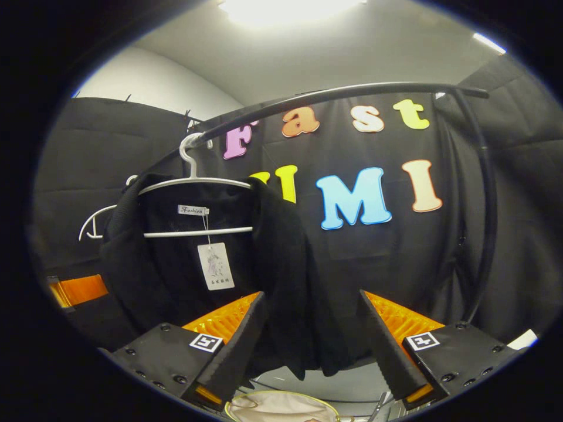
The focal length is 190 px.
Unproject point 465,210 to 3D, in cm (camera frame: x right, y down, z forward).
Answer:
(86.8, -1.0, 57.2)

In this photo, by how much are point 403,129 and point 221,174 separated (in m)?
1.23

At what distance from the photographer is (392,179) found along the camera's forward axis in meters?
0.84

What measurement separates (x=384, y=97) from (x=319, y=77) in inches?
85.94

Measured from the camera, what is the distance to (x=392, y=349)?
53 mm

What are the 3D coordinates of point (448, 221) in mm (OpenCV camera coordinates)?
(838, 58, 676)

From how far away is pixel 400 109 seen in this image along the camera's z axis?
817 millimetres

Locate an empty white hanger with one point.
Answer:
(92, 218)

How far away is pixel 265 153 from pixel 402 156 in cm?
82.6

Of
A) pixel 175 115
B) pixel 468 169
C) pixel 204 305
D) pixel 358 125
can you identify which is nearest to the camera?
pixel 204 305

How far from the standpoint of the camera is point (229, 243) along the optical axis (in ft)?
1.12

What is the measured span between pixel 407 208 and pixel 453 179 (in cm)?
33.2

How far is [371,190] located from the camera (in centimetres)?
88.6

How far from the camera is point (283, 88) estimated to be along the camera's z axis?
2.75 meters

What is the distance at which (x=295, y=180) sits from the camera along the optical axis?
108.7 cm

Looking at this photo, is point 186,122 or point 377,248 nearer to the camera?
point 377,248

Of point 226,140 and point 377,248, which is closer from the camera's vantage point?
point 377,248

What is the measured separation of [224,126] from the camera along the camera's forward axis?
27.5 centimetres

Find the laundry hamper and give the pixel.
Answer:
[280, 407]
